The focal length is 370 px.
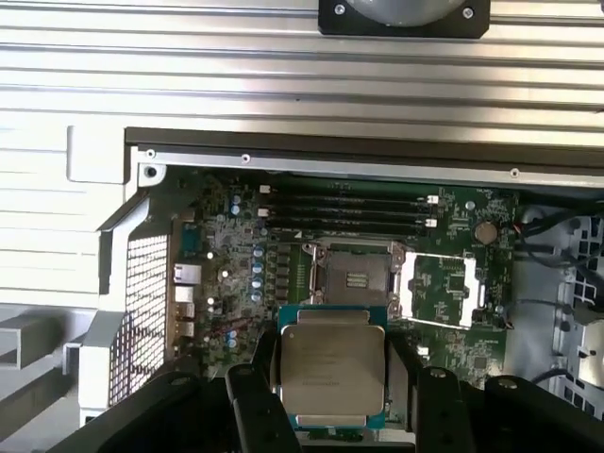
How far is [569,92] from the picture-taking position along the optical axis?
35.2 centimetres

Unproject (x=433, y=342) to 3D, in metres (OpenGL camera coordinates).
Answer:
(0.123, -0.104, -0.349)

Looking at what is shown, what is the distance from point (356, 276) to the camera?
0.344m

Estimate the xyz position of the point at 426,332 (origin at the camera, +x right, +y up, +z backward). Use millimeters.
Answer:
(115, -95, -348)

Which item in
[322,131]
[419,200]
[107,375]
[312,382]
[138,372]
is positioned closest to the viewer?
[312,382]

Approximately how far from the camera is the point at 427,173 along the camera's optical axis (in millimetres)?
191

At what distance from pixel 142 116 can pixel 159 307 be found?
191mm

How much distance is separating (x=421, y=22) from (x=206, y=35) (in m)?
0.204

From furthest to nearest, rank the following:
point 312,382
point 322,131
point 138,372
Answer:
point 322,131
point 138,372
point 312,382

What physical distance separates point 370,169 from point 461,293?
0.211 meters

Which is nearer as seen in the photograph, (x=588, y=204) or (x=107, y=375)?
(x=107, y=375)

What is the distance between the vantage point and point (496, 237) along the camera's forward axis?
0.337 m

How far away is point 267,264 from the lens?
0.346 meters

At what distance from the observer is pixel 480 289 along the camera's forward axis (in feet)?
1.011

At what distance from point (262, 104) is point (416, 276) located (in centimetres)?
22.0

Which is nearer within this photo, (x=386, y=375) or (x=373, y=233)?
(x=386, y=375)

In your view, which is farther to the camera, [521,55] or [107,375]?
[521,55]

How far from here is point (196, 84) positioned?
1.189 ft

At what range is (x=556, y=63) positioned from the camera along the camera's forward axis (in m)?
0.350

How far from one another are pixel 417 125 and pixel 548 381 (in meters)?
0.283

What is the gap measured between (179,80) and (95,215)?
21.4cm

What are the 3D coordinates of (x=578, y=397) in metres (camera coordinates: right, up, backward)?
(0.250, -0.151, -0.334)

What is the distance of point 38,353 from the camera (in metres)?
0.358
